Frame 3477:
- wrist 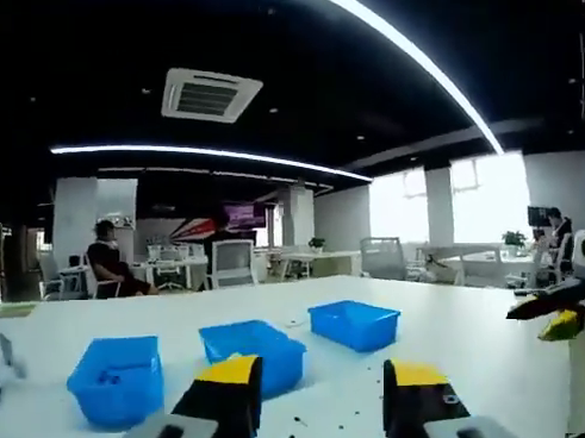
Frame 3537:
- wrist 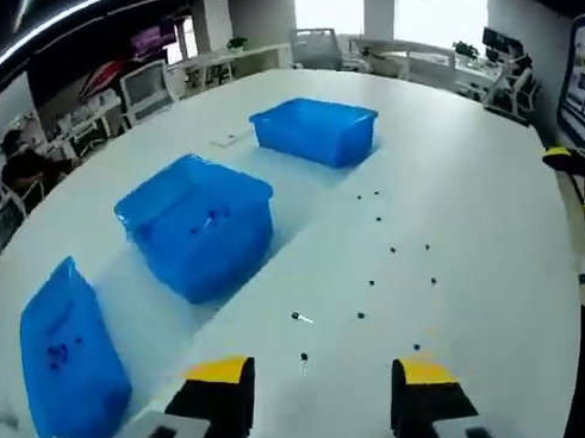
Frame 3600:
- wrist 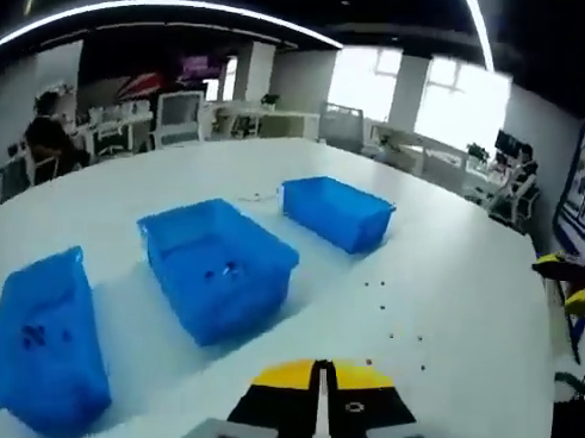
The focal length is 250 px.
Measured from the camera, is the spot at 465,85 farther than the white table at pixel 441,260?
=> yes
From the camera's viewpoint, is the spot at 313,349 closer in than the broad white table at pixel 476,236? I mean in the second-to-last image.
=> yes
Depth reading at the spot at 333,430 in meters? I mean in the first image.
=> That's 0.19 metres.
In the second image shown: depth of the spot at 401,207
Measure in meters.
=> Depth: 0.26 metres.
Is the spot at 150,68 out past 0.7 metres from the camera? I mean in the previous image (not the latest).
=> yes
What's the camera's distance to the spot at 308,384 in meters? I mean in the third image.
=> The spot at 308,384 sits about 0.08 metres away.
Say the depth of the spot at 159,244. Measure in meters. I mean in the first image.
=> Roughly 4.53 metres.
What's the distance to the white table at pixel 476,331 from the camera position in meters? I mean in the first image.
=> I'd estimate 0.37 metres.
